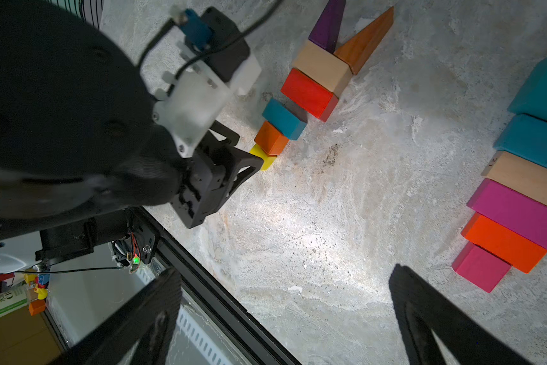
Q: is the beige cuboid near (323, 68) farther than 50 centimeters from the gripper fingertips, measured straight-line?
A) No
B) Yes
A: A) No
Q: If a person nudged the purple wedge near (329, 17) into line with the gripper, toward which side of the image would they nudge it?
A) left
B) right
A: A) left
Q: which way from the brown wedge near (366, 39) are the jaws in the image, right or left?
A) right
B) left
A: B) left
